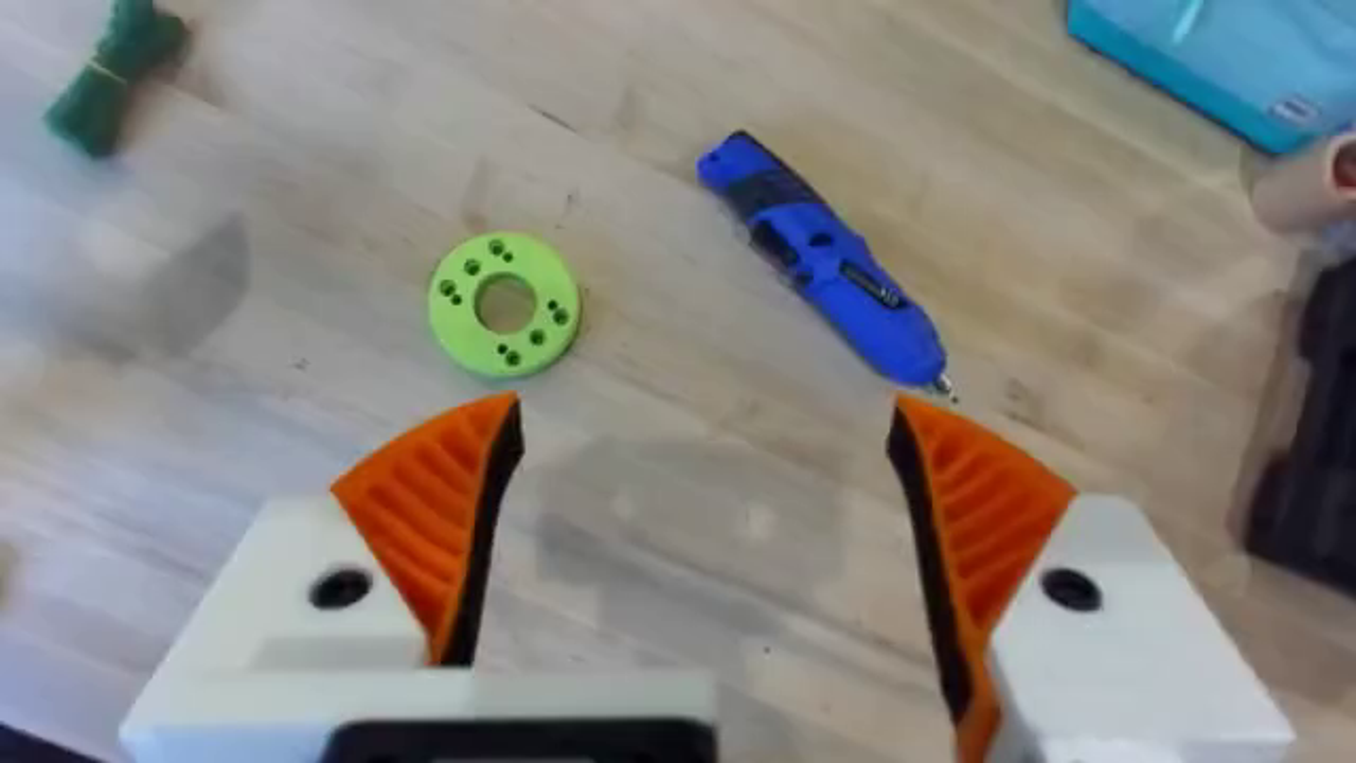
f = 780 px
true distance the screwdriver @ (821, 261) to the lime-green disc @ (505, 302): 20.2 cm
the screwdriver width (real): 5.3 cm
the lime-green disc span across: 9.1 cm
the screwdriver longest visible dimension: 24.2 cm
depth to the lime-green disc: 49.3 cm
